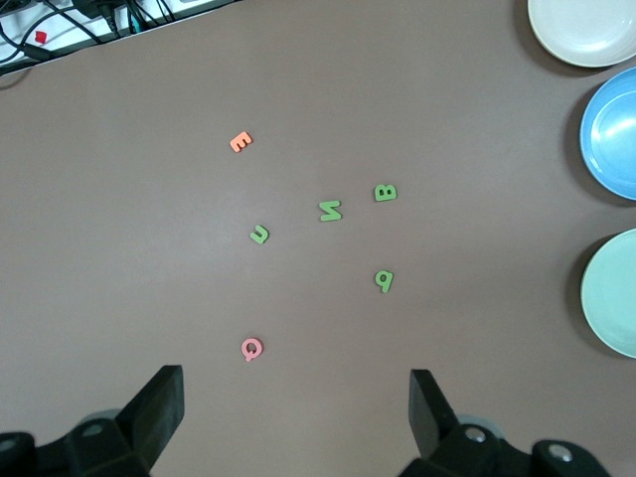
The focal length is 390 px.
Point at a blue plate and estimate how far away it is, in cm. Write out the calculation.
Location: (608, 124)
Opposite edges: (608, 80), (608, 189)
Span in the image = 189 - 80 = 109 px
True span ≈ 15.7 cm
Depth = focal length * true span / span in the image = 390 * 15.7 / 109 = 56.2 cm
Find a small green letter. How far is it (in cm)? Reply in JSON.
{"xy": [383, 277], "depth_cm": 61.0}
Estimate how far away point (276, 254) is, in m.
0.620
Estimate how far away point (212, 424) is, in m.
0.637
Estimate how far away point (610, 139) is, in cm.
57.5
